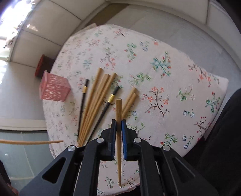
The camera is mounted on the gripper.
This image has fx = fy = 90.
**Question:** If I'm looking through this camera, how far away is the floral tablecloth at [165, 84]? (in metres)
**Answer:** 0.150

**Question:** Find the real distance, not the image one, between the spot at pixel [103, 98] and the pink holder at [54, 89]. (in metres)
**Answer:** 0.175

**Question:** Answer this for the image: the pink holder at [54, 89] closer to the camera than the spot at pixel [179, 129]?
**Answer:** No

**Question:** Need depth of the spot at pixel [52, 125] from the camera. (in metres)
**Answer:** 0.357

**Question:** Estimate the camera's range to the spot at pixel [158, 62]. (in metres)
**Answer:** 0.159

